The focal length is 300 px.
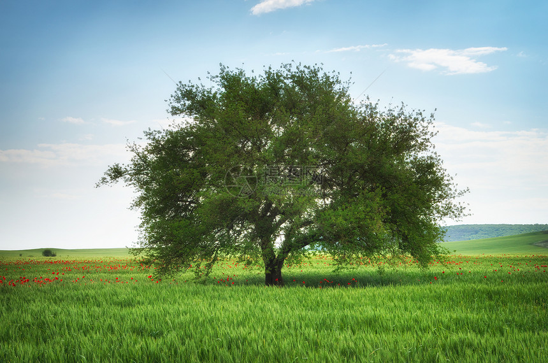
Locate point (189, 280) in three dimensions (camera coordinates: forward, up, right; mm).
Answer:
(17062, -5649, -4813)

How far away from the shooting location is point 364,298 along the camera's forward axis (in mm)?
9891

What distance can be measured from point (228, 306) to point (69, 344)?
13.3 ft

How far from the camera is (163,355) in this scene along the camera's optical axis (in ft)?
17.0

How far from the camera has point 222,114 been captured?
43.9 feet

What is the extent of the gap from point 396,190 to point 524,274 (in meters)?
9.50

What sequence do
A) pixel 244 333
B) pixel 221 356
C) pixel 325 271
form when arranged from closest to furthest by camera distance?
pixel 221 356 < pixel 244 333 < pixel 325 271

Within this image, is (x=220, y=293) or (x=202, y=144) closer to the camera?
(x=220, y=293)

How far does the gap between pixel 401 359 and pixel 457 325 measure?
118 inches

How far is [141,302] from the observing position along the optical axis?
10.1 meters

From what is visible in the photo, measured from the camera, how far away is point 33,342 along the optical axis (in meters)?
6.31

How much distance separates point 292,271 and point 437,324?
1524cm

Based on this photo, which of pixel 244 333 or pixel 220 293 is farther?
pixel 220 293

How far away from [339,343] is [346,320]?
5.72 feet

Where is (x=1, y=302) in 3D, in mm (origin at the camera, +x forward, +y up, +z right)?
(10492, -4233, -9550)

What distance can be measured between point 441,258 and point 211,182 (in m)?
11.3

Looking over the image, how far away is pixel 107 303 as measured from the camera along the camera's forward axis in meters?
10.2

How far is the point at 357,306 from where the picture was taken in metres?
8.75

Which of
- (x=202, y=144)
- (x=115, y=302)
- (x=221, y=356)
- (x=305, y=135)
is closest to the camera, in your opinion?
(x=221, y=356)

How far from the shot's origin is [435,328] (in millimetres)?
6262

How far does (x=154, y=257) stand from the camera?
14016mm

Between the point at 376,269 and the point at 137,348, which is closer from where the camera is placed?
the point at 137,348

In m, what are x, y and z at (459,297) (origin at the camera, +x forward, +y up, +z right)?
(9.81, -3.81, 6.09)
